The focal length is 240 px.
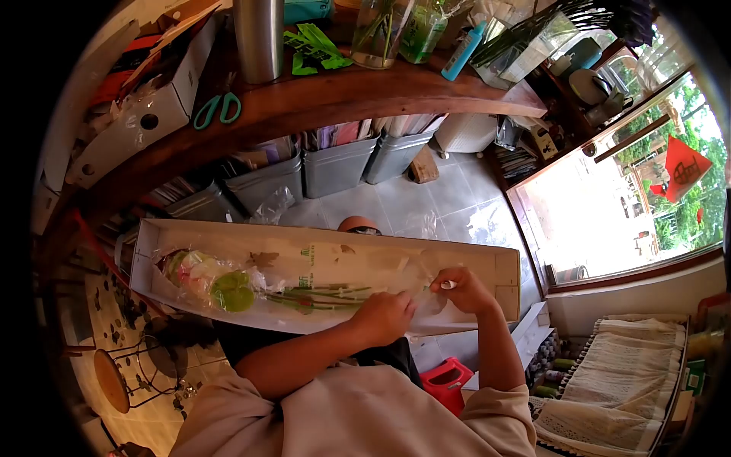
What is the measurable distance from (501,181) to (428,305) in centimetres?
132.2

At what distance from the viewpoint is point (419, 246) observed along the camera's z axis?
1.827ft

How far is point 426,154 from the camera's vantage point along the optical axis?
128.0 centimetres

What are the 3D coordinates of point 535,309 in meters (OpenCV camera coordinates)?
(0.937, 0.439, 1.216)

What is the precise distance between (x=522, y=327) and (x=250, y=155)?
1508 millimetres

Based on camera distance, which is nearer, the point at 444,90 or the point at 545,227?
the point at 444,90

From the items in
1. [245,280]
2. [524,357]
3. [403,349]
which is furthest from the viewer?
[524,357]

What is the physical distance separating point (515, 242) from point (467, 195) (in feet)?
1.505

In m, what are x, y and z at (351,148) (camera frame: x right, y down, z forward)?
(-0.132, -0.347, 0.828)

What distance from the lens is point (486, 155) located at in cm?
147.3

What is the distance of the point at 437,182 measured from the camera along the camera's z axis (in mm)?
1347

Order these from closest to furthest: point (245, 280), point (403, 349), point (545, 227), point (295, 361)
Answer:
point (295, 361) → point (245, 280) → point (403, 349) → point (545, 227)

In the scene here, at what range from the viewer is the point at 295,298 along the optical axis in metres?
0.474

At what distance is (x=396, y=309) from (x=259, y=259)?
33.1cm

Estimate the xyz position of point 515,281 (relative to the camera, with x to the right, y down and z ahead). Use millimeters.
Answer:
(322, 102, 518)

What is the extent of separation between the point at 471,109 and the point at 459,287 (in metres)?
0.502

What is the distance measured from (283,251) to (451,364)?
38.31 inches

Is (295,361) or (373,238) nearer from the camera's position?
(295,361)

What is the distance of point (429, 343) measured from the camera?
111.4 centimetres

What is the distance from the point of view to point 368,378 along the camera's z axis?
1.275ft

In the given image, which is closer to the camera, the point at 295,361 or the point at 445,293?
the point at 295,361

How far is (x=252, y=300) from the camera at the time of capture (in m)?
0.393

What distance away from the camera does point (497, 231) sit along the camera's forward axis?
1.419 metres
